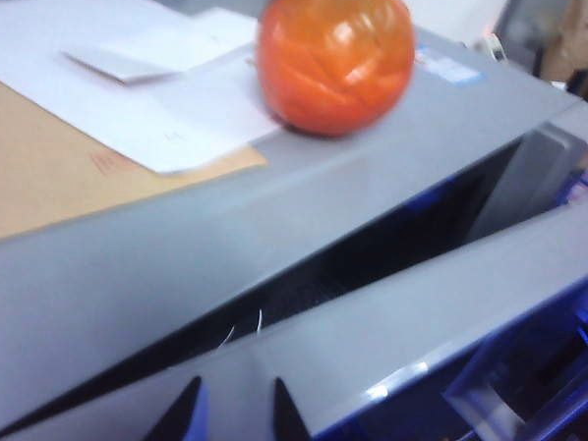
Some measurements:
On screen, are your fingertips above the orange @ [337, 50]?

No

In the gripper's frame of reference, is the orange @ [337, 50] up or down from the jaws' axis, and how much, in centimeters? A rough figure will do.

5 cm up

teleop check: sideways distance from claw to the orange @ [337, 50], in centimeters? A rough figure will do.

3 cm to the right

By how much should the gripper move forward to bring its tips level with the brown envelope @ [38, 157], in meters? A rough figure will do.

Around 0.10 m

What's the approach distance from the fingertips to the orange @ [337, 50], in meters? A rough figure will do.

Around 0.13 m

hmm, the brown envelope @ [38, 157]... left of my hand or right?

Left

